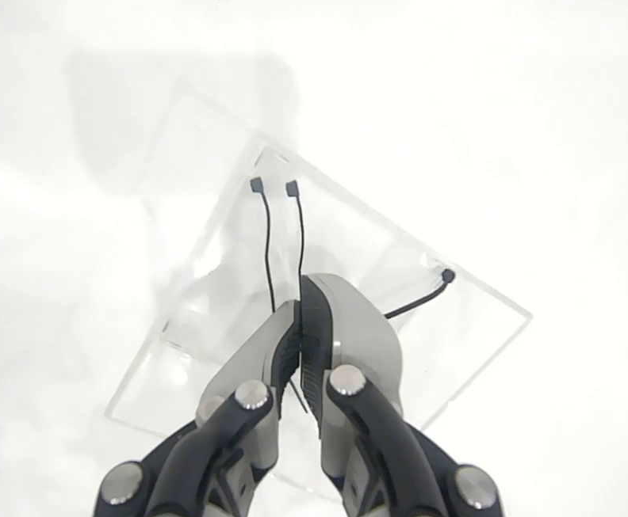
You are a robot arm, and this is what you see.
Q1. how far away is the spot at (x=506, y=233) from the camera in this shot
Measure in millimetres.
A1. The depth is 142 mm.

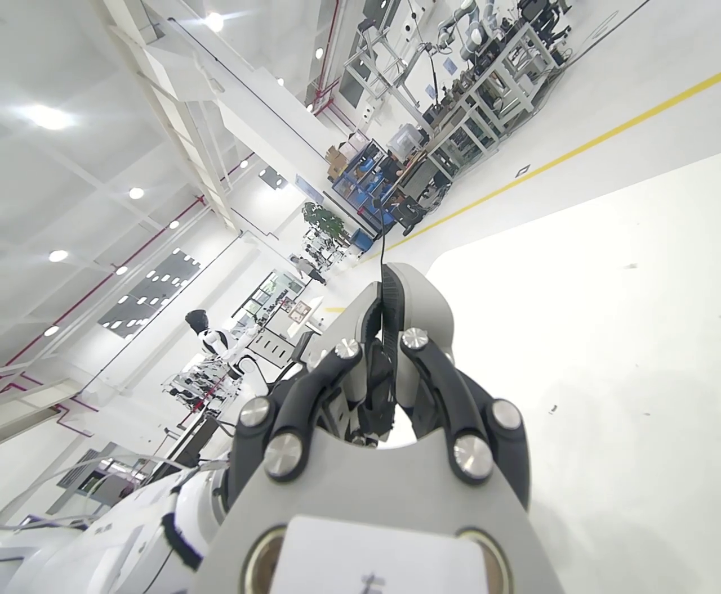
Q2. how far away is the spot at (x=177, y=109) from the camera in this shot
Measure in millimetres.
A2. The depth is 4334 mm.

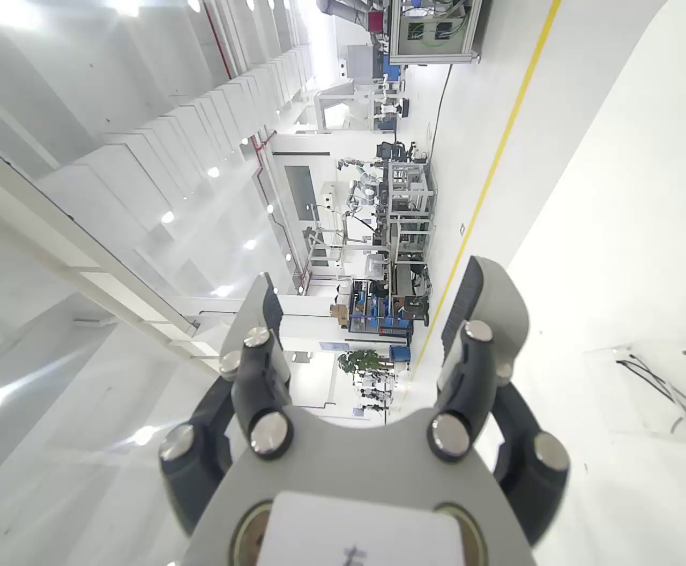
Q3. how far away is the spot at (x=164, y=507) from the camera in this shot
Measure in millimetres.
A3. The depth is 4372 mm.

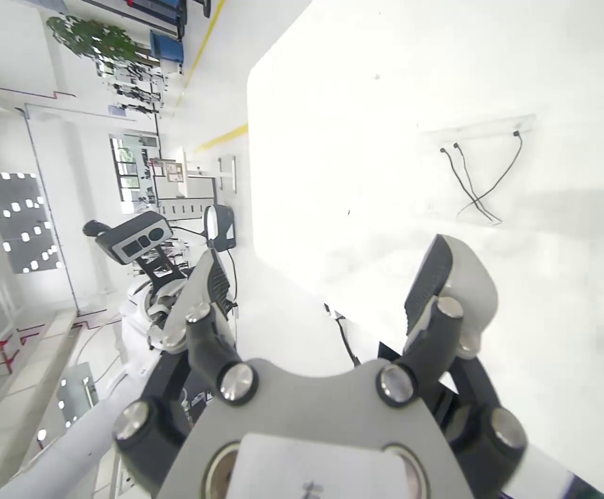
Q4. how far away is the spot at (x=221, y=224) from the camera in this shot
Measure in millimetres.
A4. The depth is 2842 mm.

